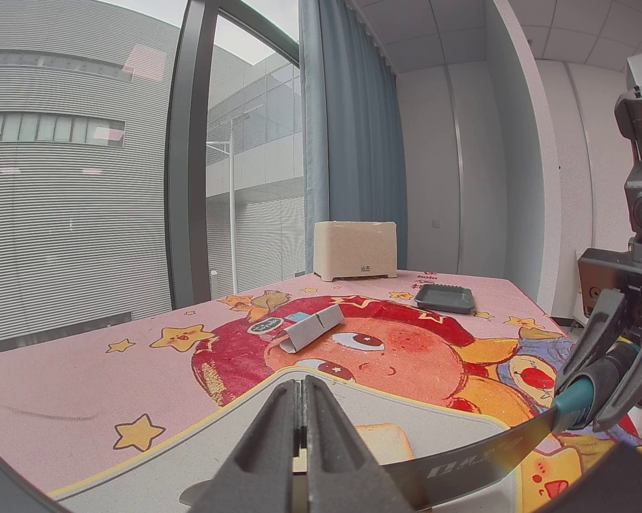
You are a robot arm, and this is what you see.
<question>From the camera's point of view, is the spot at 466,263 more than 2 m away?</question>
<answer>yes</answer>
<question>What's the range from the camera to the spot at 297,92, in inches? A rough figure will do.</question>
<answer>48</answer>
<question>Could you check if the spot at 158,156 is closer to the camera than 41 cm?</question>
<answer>no</answer>
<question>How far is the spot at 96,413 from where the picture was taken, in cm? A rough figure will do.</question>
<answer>11</answer>
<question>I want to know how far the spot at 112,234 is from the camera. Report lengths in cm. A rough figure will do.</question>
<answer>55</answer>
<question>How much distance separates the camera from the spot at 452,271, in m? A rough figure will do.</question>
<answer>2.63</answer>
